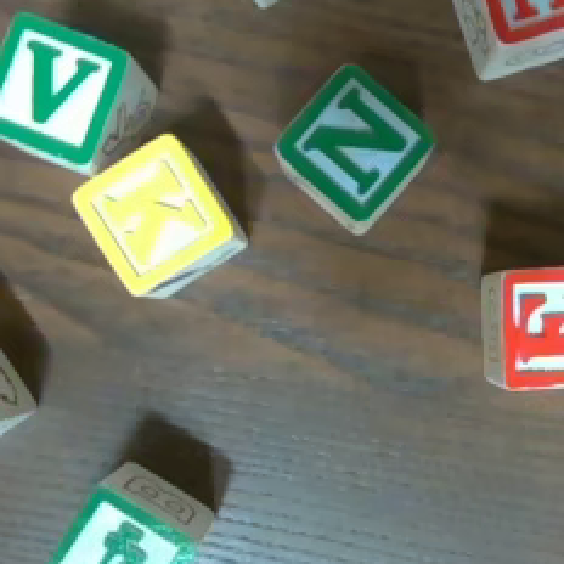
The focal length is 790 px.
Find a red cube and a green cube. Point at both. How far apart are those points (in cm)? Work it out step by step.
Red cube: pixel (557, 326), depth: about 19.8 cm
Green cube: pixel (120, 555), depth: about 19.6 cm
Gap across the image: about 12.3 cm
Depth gap = 19.8 - 19.6 = 0.2 cm
Straight-line distance = sqrt(gap across the image^2 + depth gap^2) = sqrt(12.3^2 + 0.2^2) = 12.3 cm
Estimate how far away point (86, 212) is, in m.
0.192
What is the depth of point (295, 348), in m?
0.226
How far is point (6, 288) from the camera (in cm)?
22.2
